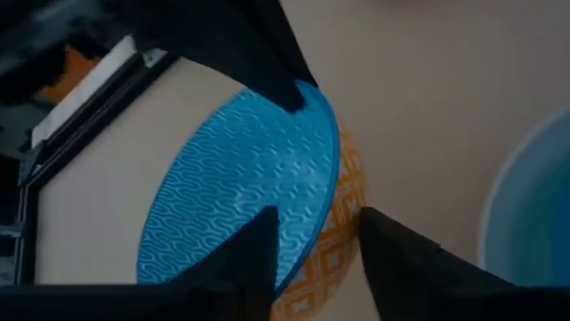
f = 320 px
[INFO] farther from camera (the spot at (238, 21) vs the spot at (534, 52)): The spot at (534, 52)
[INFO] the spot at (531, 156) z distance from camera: 13 centimetres
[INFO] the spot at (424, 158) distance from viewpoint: 22 centimetres
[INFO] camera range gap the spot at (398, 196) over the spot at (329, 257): 12 centimetres
